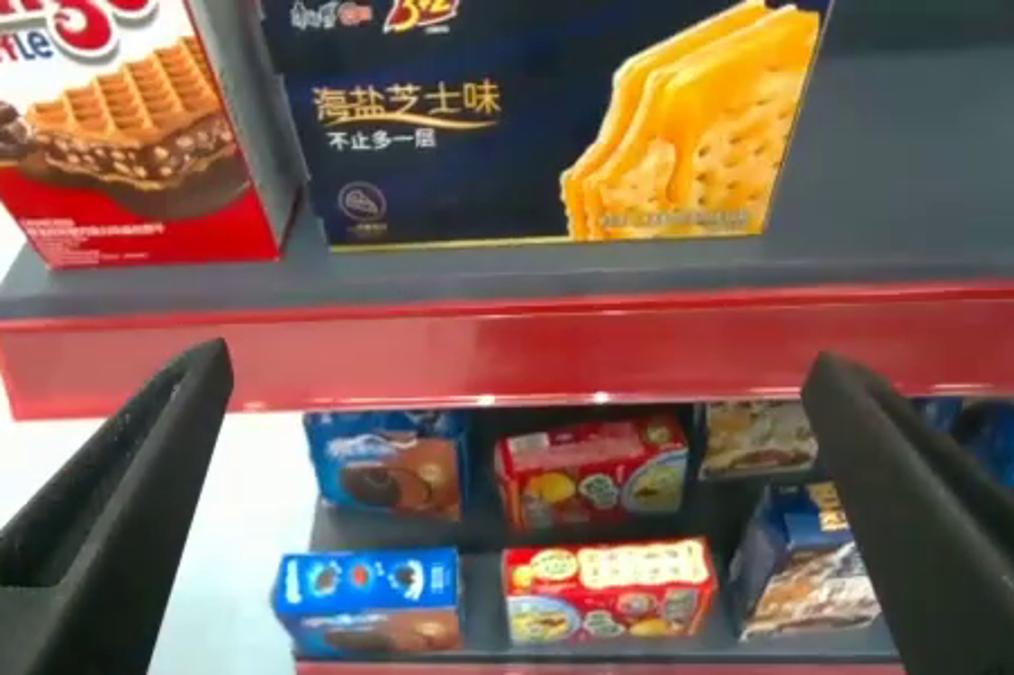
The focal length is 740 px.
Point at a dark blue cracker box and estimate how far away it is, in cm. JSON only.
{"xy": [365, 604], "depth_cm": 54.0}
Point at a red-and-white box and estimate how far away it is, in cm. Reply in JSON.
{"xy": [131, 149], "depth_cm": 24.5}
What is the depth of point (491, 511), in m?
0.644
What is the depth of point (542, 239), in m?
0.269
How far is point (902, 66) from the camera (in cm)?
33.4
